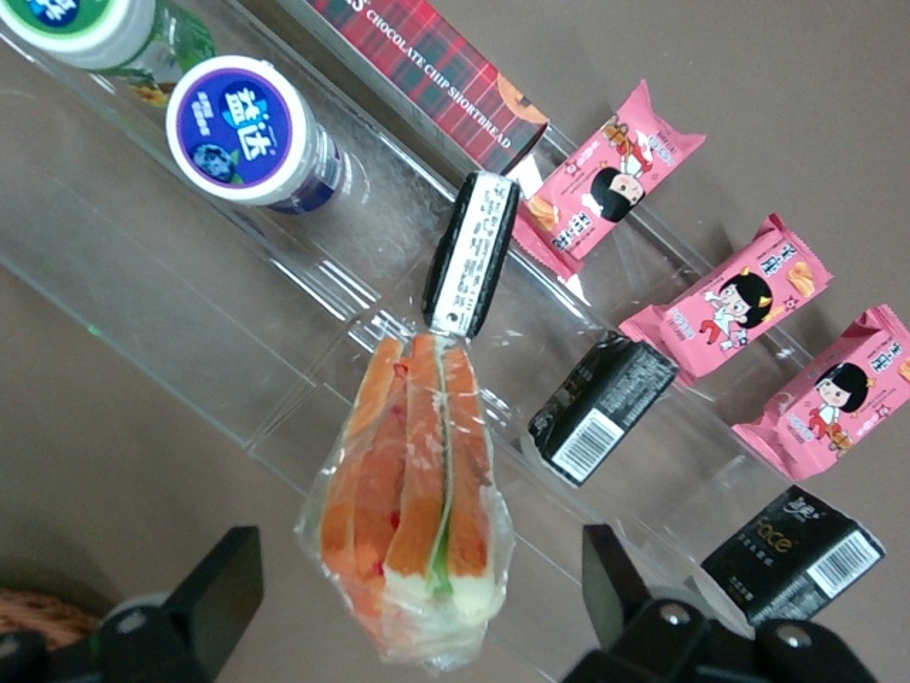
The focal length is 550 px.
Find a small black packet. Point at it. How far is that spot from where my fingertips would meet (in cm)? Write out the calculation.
Where the fingertips would meet: pixel (426, 530), depth ≈ 15.5 cm
Small black packet: pixel (801, 551), depth ≈ 27.2 cm
Forward = object depth - fingertip depth = 27.2 - 15.5 = 11.7 cm
Right of the fingertips ≈ 18.0 cm
Down from the fingertips ≈ 5.2 cm
Straight-line distance = √(forward² + right² + down²) = √(11.7² + 18.0² + 5.2²) = 22.1 cm
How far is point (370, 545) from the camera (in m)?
0.149
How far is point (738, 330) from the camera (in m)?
0.329
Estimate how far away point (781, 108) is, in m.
0.382
